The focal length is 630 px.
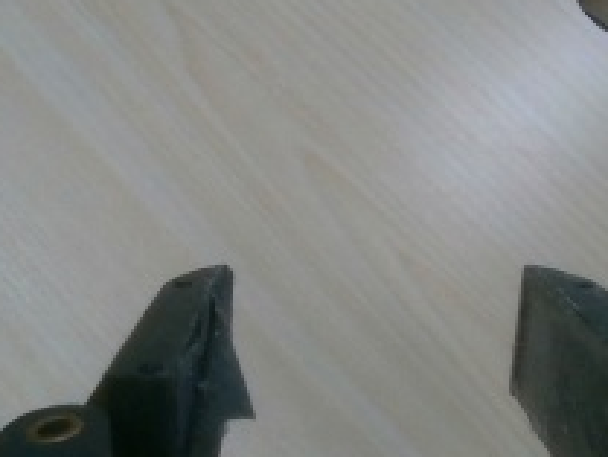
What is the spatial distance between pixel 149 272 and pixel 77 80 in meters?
0.078

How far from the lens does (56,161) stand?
0.667 feet

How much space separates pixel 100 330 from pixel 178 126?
8.3 centimetres

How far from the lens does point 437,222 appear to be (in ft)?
0.806

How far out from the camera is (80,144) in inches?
8.26

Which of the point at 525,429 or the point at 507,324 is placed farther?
the point at 507,324

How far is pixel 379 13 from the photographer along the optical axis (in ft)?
1.007

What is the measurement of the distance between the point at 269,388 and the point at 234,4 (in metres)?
0.168

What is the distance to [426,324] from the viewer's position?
0.217m

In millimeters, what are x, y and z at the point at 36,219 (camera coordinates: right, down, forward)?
(-80, -2, 190)

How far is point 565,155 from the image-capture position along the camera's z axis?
29.8cm

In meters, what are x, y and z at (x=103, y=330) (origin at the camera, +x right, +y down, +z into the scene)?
(-0.057, 0.029, 0.178)

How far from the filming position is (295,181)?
0.232 metres

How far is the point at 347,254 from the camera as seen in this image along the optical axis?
22.2 cm

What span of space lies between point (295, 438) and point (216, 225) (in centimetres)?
7.4

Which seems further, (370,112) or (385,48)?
(385,48)

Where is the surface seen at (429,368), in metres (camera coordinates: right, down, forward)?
(0.042, 0.047, 0.208)

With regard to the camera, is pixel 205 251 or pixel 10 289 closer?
pixel 10 289

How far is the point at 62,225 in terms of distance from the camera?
19.2 cm

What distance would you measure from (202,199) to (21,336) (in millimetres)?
72

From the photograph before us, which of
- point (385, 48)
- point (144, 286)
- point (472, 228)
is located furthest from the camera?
point (385, 48)

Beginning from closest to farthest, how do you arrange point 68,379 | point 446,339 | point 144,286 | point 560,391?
point 560,391, point 68,379, point 144,286, point 446,339

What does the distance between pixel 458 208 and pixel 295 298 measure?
0.087 m
